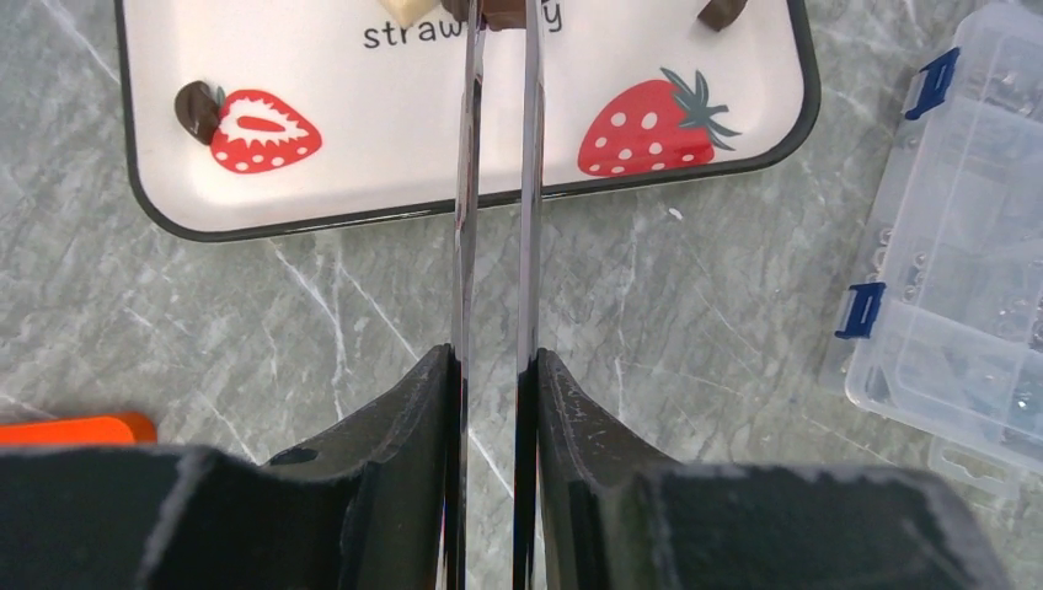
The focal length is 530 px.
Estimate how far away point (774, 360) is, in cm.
27.7
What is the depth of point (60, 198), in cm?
28.1
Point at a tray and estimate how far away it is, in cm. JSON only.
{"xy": [353, 80], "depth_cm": 28.4}
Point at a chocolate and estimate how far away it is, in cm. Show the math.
Position in the image: (197, 110)
Edge pixels: (181, 124), (216, 104)
Apparent size = sqrt((216 - 181)^2 + (124 - 104)^2) = 40 px
True size: about 2.0 cm
Depth = focal length * true size / apparent size = 530 * 2.0 / 40 = 26.5 cm
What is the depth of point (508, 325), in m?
0.278
